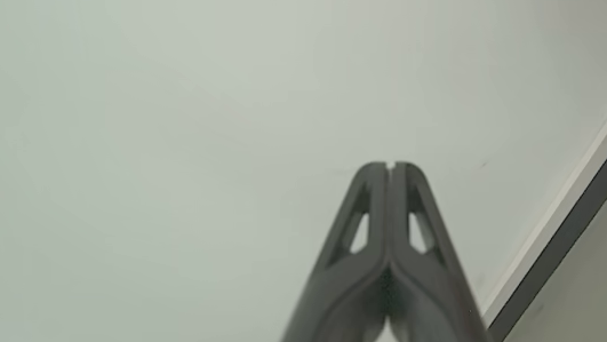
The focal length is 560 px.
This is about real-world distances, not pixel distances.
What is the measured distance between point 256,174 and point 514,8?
38.2cm

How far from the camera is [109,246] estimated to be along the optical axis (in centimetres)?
83.4

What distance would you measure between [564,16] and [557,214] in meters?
0.29

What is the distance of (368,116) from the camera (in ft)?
2.27

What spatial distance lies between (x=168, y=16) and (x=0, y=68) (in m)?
0.21

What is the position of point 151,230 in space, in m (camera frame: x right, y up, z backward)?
(-0.204, -0.080, -0.814)

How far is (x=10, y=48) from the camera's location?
67.7 centimetres

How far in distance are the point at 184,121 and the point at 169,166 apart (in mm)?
71

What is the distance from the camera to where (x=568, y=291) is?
2.550 feet

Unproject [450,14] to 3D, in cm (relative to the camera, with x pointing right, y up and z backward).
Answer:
(16.5, 17.8, -61.1)

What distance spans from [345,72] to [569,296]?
1.513ft

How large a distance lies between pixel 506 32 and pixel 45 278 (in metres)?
0.72

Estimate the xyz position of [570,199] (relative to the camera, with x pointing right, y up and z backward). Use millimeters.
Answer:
(367, -40, -731)

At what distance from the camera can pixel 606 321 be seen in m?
0.69

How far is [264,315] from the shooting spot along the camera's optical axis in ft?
2.94

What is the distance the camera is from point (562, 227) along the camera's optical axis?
763 millimetres

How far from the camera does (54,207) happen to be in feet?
2.63

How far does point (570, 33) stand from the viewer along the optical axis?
61.3cm
